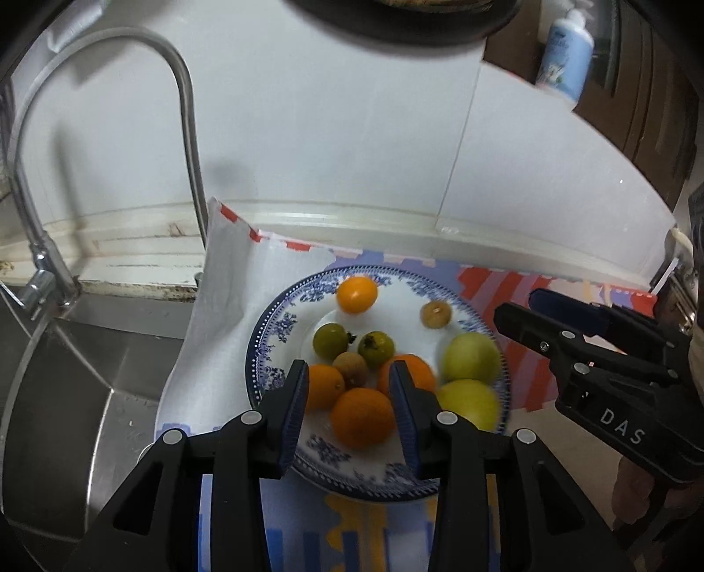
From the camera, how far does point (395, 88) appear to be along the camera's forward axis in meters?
0.18

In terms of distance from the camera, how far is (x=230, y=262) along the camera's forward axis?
0.21m

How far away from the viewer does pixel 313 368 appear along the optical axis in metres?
0.17

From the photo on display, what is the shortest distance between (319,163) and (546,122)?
0.26 m

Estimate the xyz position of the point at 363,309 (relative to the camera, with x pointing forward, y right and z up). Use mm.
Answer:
(238, 13, -9)

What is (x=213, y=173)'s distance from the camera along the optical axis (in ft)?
0.77

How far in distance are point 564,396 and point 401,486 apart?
117 mm

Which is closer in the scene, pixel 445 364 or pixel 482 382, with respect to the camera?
pixel 482 382

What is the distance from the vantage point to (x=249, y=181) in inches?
9.68

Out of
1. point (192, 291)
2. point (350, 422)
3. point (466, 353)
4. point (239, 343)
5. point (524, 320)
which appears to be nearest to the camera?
point (524, 320)

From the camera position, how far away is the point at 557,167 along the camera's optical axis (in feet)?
0.74

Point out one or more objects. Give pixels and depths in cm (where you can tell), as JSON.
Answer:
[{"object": "white towel", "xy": [220, 308], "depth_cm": 19.9}, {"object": "blue-and-white plate", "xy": [269, 348], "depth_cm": 19.9}, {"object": "steel sink", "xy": [57, 396]}, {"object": "bottle", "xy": [566, 49]}, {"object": "small orange", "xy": [357, 295], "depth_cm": 23.2}]

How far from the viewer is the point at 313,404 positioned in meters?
0.17

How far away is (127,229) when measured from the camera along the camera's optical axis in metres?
0.26

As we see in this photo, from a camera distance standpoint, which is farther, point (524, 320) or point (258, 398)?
point (258, 398)

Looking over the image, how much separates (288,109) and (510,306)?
23.6cm

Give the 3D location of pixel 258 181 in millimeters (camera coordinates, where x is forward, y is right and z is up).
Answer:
(248, -93, 121)
